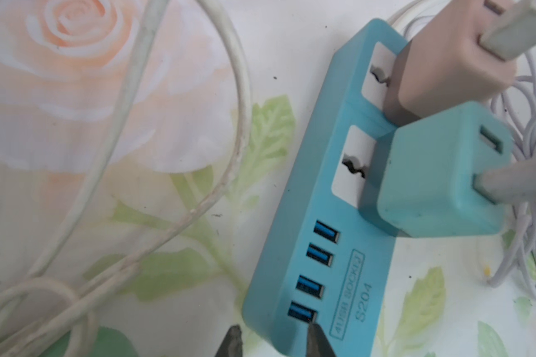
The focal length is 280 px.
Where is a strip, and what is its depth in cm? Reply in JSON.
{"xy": [314, 210], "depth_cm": 11.6}
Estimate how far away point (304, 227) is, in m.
0.113
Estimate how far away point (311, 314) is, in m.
0.110
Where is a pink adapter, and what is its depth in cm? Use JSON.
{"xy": [449, 67], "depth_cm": 10.3}
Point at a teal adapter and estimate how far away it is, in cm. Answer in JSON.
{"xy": [436, 183], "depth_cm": 8.9}
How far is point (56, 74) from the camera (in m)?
0.112
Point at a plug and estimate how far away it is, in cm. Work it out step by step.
Pixel: (509, 181)
Edge pixels: (513, 163), (523, 201)
Size in the image = sqrt((523 - 513)**2 + (201 - 163)**2) = 39 px
Physical size ~ 1.1 cm
Distance from the camera = focal length * physical size / size in the image = 280 * 1.1 / 39 = 7.9 cm
